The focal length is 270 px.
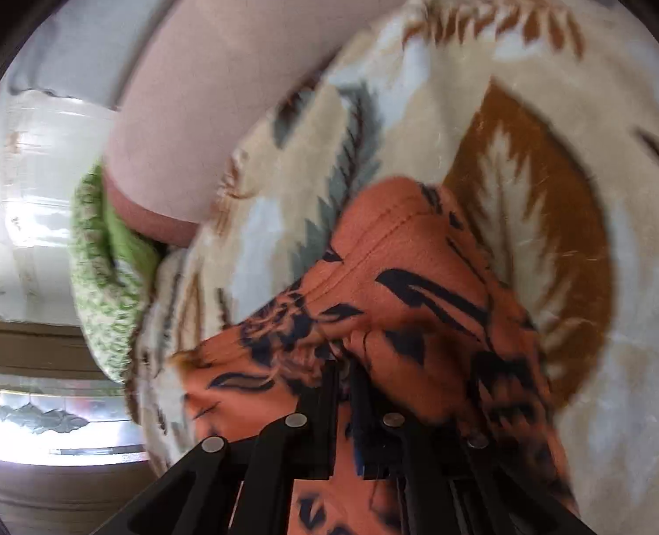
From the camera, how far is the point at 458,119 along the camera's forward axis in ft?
0.37

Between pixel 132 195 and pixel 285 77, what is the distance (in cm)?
27.3

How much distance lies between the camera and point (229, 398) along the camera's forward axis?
142 millimetres

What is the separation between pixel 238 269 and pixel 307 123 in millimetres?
142

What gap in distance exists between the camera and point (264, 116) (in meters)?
0.27

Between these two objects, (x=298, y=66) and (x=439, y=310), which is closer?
(x=439, y=310)

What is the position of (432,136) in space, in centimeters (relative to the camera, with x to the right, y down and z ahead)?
(5.2, -7.0, 12.1)

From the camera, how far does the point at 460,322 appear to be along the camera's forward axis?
0.08m

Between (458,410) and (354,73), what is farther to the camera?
(354,73)

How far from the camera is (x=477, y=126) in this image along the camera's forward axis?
0.11 metres

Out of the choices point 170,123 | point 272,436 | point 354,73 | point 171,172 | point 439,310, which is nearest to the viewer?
point 272,436

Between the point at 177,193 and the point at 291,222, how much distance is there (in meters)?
0.25

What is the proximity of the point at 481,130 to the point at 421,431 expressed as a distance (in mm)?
132

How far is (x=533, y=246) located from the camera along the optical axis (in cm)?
8.8

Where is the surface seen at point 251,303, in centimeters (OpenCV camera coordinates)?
(-6.5, 2.9, 21.6)

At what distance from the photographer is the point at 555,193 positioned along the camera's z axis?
0.266 ft

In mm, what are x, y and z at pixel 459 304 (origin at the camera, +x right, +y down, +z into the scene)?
(41, 11, 79)

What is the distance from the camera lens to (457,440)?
5.8 centimetres

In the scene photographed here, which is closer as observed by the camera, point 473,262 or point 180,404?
point 473,262

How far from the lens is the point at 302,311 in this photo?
0.415 ft

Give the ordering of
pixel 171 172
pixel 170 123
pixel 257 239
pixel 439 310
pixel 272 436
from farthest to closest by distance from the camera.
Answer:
pixel 171 172 > pixel 170 123 > pixel 257 239 > pixel 439 310 > pixel 272 436

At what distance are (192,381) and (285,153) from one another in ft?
0.64

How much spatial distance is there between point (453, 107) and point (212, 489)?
17.9 centimetres
